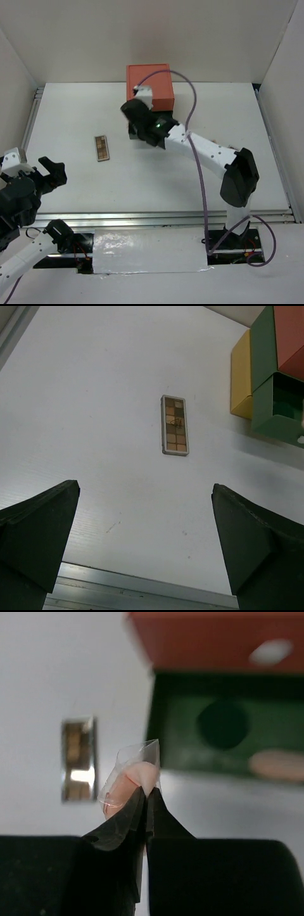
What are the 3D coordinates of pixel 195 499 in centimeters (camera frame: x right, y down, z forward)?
(8.2, 7.7, 46.3)

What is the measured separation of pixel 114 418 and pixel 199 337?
343 mm

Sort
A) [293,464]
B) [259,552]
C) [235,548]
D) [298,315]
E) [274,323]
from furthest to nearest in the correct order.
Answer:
[293,464] > [274,323] > [298,315] > [235,548] > [259,552]

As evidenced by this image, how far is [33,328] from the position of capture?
495 mm

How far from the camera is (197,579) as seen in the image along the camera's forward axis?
41.1 cm

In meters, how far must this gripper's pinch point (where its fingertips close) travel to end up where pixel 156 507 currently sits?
0.294

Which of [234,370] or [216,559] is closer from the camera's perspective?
[216,559]

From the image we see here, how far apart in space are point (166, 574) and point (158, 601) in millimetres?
42

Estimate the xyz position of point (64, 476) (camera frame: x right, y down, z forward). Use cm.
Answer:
(-14.4, 3.0, 40.9)

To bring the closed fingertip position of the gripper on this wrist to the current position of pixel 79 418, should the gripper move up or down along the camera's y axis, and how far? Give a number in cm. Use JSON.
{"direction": "up", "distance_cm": 9.0}

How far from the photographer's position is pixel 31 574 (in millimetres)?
96

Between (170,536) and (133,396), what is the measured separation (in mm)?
281

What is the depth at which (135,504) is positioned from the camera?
42.6 cm

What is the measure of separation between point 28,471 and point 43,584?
12.84 inches

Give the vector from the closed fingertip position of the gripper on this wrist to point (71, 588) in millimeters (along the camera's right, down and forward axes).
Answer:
(-112, 171, 207)

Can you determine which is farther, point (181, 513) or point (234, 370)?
point (234, 370)

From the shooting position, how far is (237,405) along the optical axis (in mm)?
539

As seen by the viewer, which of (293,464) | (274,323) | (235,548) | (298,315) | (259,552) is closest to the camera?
(259,552)

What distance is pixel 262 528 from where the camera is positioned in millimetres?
80

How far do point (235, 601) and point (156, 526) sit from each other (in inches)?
12.71

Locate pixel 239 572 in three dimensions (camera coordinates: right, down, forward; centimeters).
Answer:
(3.6, 4.7, 10.0)

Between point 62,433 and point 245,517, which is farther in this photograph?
point 62,433

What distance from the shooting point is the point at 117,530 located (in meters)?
0.402

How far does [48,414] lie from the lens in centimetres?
43.9

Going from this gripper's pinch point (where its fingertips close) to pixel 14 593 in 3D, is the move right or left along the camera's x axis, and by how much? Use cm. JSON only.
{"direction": "left", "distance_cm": 4.2}

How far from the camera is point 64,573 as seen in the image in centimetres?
36.0

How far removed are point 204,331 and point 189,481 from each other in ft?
1.369
